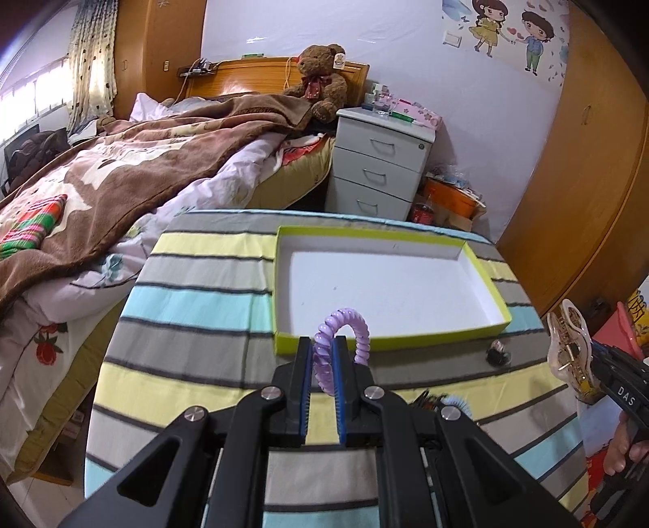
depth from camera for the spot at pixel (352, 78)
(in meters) 0.999 m
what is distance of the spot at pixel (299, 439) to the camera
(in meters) 0.062 m
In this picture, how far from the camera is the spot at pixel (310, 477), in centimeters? 14.4 cm
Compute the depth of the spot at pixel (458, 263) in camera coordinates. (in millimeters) 346 mm
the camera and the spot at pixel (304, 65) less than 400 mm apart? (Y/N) N
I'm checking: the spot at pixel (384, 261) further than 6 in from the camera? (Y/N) Y
